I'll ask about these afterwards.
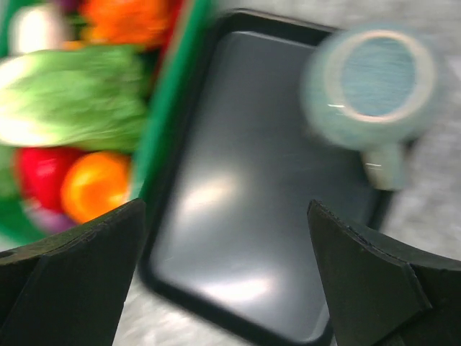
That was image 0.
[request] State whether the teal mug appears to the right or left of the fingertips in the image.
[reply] Right
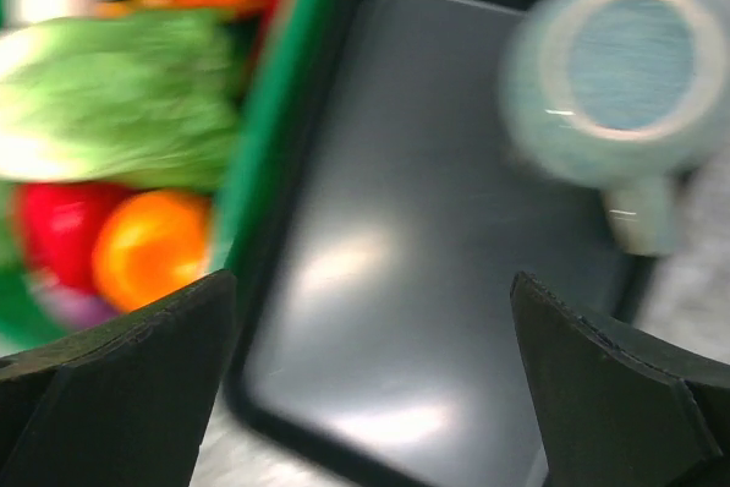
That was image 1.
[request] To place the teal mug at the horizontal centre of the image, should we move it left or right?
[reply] Left
